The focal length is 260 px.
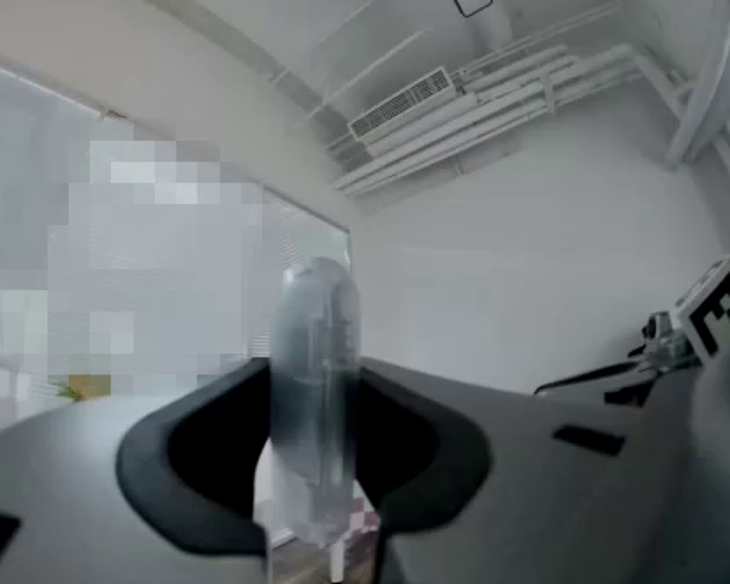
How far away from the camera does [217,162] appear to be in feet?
4.28

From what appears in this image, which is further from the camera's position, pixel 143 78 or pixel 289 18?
pixel 289 18

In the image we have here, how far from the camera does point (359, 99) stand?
202.9 centimetres

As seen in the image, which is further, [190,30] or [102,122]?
[190,30]

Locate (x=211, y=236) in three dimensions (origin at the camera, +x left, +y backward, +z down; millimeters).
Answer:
(823, -1255, -281)

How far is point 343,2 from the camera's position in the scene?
3.655 ft

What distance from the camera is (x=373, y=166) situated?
87.86 inches

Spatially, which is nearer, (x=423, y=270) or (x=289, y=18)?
(x=289, y=18)

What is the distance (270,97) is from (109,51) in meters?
1.36

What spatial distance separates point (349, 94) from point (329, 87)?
8.12 inches

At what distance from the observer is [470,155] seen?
2415 millimetres

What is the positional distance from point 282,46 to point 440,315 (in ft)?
8.37

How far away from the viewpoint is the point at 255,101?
1634mm

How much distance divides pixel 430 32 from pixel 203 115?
1.79m

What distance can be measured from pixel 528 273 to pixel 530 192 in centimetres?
70.3

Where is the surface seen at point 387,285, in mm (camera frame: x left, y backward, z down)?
(-223, -2645, -58)

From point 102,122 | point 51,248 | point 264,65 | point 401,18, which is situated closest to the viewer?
point 51,248

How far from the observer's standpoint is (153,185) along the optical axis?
0.96 meters

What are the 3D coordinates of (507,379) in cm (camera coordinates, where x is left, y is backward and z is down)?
(-113.3, -210.9, 70.7)

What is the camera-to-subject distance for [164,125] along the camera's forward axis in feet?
3.22

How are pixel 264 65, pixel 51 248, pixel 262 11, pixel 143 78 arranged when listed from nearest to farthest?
pixel 51 248 → pixel 143 78 → pixel 262 11 → pixel 264 65

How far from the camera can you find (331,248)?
227.1 centimetres

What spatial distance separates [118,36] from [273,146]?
135.0 cm
